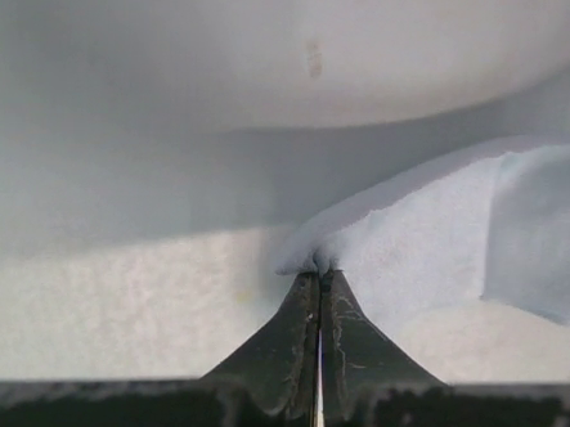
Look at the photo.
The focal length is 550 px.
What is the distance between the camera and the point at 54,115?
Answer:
5.4 inches.
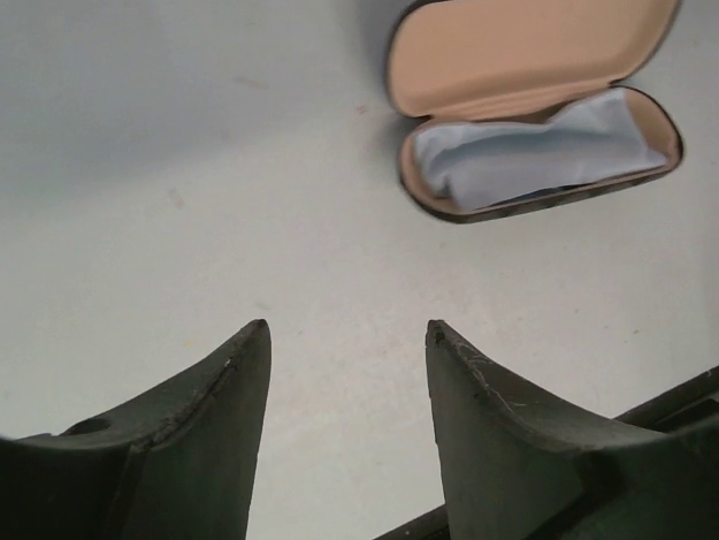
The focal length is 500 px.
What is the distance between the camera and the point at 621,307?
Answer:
12.9 inches.
